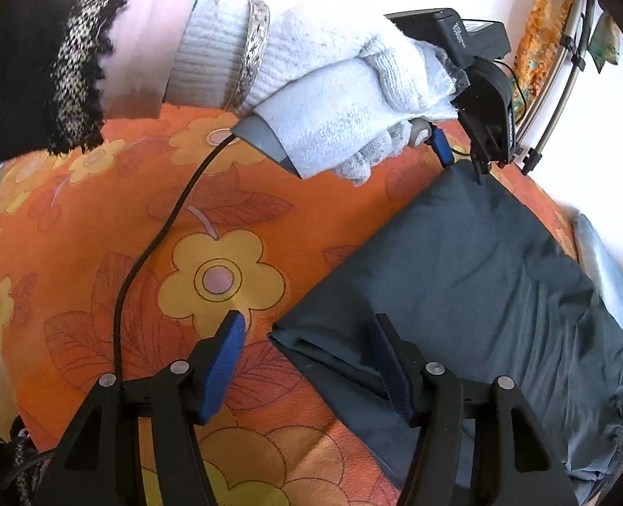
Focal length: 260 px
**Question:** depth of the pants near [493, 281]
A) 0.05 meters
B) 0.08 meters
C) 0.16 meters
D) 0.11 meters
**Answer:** C)

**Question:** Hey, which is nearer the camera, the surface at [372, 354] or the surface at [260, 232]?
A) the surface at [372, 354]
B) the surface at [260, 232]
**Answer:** A)

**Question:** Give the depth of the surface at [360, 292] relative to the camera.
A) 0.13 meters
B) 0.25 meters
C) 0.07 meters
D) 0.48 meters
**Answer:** A)

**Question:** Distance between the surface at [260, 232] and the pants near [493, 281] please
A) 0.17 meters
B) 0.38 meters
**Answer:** A)

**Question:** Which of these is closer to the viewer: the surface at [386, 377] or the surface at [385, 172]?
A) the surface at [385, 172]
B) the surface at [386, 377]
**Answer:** B)

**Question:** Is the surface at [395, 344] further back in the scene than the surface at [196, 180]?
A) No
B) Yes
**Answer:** A)

